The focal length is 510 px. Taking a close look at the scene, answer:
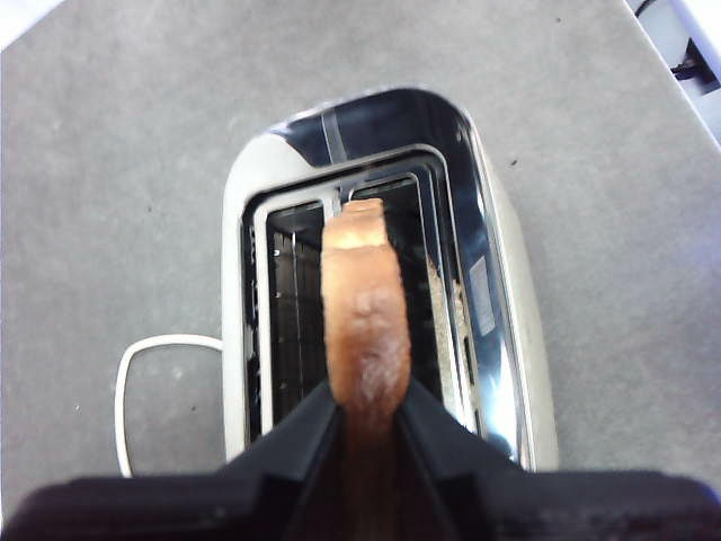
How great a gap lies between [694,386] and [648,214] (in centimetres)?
12.3

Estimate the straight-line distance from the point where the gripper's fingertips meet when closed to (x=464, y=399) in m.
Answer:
0.114

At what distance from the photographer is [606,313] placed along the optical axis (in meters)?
0.375

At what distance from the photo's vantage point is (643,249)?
1.221ft

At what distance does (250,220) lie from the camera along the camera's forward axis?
297 mm

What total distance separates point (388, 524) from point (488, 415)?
5.04 inches

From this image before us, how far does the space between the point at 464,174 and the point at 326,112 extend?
0.091m

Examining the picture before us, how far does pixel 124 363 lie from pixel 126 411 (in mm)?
51

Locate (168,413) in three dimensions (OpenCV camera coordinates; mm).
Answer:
(-205, 145, 527)

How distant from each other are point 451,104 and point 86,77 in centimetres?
60.6

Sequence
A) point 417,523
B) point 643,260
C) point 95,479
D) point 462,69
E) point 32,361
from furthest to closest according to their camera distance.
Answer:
1. point 32,361
2. point 462,69
3. point 643,260
4. point 417,523
5. point 95,479

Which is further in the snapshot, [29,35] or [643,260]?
[29,35]

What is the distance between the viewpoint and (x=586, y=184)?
15.58 inches

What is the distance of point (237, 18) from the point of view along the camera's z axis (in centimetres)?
57.5

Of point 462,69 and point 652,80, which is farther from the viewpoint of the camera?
point 462,69

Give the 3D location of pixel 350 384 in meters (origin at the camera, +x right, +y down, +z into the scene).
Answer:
(-0.004, 0.022, 0.100)

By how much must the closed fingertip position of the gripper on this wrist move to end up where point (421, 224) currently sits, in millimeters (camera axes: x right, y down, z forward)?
(25, -53, 128)

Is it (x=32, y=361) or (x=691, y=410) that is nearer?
(x=691, y=410)

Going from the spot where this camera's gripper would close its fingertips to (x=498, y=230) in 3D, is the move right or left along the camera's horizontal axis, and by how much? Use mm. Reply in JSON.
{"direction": "right", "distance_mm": 61}

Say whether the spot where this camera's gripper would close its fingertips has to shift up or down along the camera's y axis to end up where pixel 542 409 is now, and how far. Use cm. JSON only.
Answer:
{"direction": "down", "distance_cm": 5.1}

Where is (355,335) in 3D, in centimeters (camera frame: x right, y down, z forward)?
(-0.3, 1.2, 9.9)

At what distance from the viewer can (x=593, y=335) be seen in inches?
14.80

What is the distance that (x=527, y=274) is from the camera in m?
0.368

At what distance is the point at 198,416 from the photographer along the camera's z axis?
51.0 centimetres

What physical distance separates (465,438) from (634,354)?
1.065 feet

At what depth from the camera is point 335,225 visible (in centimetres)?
12.1

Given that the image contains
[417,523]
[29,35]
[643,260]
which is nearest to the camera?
[417,523]
